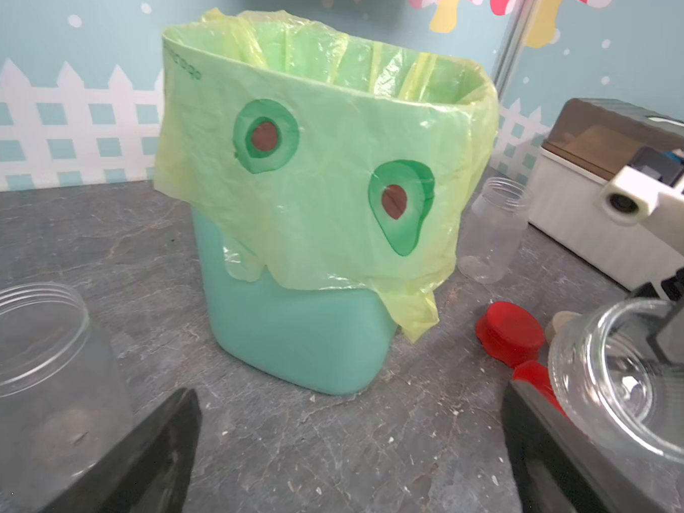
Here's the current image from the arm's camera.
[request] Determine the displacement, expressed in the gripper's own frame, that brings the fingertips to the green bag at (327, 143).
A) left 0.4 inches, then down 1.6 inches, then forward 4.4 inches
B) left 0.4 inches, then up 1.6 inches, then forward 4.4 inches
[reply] B
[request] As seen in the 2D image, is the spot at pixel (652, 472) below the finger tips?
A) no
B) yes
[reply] B
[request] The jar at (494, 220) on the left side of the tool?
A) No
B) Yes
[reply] A
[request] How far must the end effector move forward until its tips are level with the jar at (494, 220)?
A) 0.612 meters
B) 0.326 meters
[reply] B
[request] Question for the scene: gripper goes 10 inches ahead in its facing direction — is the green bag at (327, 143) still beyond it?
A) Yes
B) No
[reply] B
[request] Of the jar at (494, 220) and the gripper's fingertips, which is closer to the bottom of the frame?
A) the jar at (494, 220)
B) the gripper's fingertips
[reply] B
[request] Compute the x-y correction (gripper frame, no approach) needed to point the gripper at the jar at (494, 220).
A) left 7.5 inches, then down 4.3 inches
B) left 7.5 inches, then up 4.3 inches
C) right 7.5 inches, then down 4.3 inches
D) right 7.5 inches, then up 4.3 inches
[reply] C
